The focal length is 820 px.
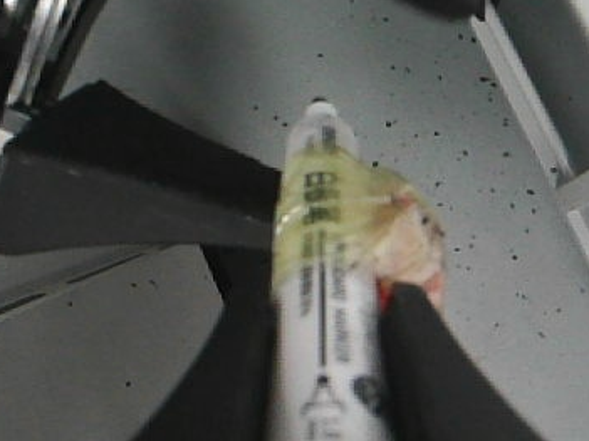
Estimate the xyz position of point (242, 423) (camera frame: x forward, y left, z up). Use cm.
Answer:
(8.3, 0.5, -1.9)

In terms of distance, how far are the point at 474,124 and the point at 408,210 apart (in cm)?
96.8

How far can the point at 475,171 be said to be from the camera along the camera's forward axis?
3.456ft

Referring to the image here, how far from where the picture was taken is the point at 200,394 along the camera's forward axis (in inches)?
3.47

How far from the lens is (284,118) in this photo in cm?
112.0

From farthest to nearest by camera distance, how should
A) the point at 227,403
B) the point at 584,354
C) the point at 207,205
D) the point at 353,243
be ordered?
1. the point at 584,354
2. the point at 207,205
3. the point at 353,243
4. the point at 227,403

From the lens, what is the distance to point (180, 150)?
155mm

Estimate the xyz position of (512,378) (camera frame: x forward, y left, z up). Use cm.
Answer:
(103.7, -27.1, -19.4)

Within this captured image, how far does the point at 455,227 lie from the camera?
105.4 cm

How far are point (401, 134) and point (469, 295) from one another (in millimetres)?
224

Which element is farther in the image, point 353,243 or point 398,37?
point 398,37

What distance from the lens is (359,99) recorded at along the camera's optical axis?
1.093m

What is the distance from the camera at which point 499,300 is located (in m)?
1.038

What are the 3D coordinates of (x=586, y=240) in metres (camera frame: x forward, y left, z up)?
(0.607, -0.217, -0.015)

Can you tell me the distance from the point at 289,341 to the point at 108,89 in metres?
0.076

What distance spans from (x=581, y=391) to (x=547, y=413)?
0.161 ft

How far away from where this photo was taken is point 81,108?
149 mm

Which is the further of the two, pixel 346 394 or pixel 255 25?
pixel 255 25

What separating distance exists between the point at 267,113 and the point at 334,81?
0.103m

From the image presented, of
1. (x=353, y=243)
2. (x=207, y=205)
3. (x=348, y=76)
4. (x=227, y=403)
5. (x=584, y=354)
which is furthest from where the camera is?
(x=348, y=76)

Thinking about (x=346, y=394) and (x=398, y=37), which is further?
(x=398, y=37)

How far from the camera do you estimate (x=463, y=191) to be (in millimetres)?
1055

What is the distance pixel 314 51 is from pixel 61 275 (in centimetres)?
50.0
